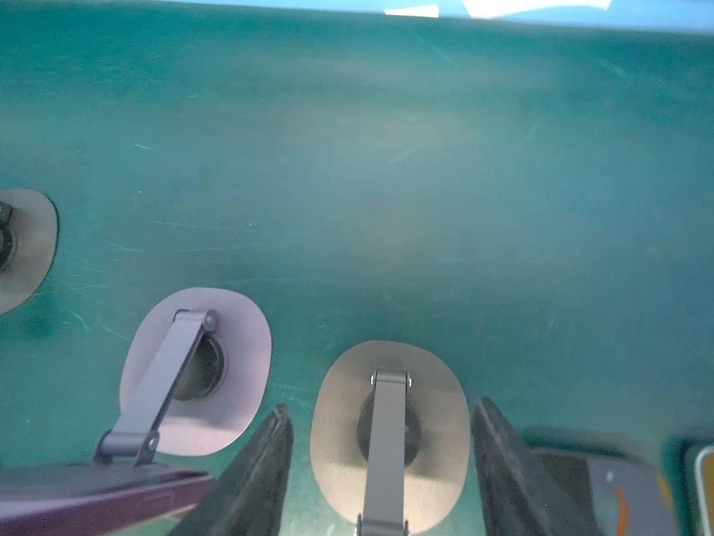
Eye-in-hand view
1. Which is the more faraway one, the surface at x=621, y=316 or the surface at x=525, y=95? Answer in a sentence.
The farther one is the surface at x=525, y=95.
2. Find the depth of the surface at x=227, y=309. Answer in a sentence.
It's roughly 7.4 in from the lens.
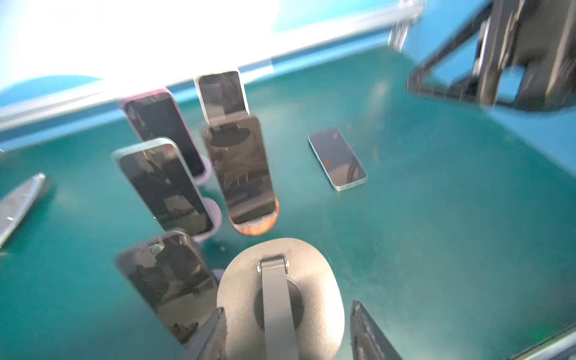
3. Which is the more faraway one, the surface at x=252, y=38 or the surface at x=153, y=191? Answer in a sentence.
The farther one is the surface at x=252, y=38.
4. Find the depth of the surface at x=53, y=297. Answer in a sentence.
It's roughly 12.5 in from the lens.
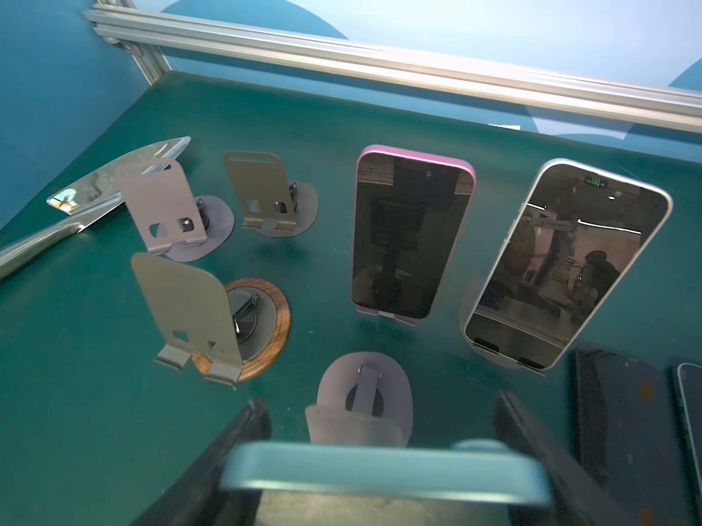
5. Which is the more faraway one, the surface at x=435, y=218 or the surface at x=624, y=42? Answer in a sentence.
The farther one is the surface at x=624, y=42.
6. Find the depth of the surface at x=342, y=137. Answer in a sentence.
It's roughly 16.6 in from the lens.
